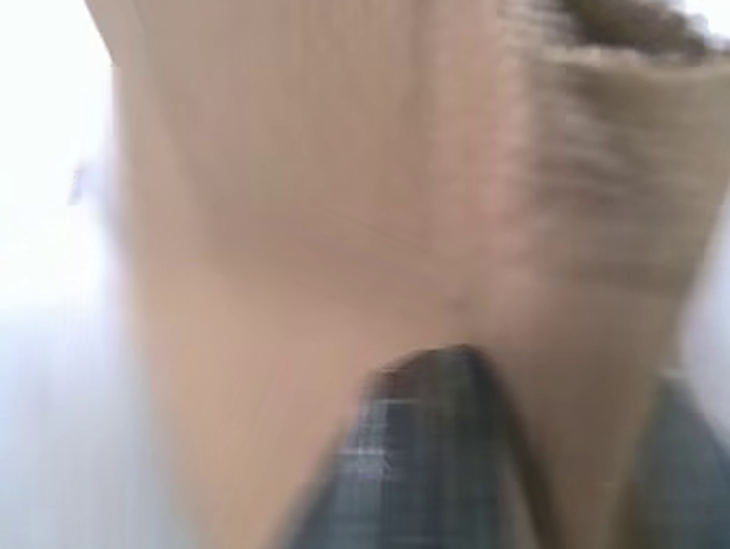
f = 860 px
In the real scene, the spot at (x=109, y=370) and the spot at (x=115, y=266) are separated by 2 inches, point to point.
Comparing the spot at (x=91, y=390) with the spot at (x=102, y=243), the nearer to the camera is the spot at (x=91, y=390).
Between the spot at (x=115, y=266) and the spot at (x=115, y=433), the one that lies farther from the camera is the spot at (x=115, y=266).
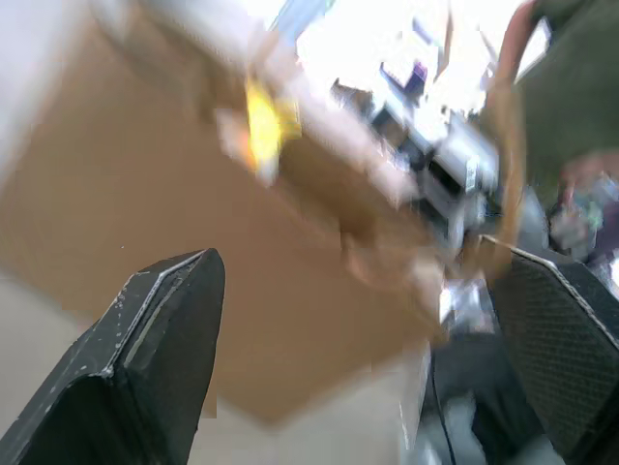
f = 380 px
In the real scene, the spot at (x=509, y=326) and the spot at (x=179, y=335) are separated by 3 inches, point to point.
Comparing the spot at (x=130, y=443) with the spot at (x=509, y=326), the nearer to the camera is the spot at (x=130, y=443).
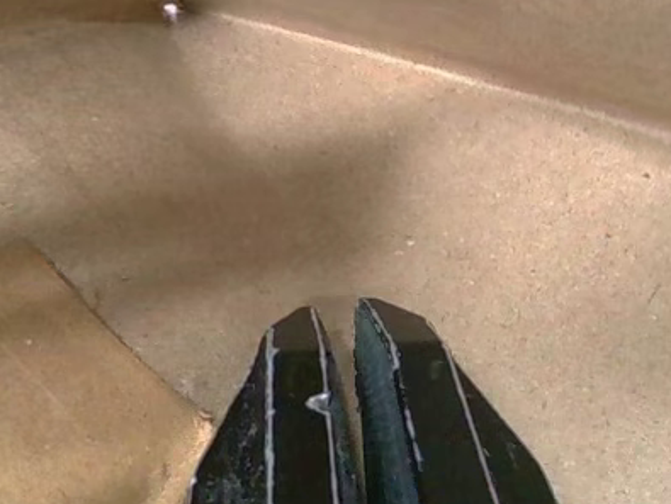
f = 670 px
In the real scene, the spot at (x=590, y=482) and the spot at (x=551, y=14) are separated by 3 inches, point to point.
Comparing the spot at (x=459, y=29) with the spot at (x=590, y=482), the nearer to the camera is the spot at (x=590, y=482).
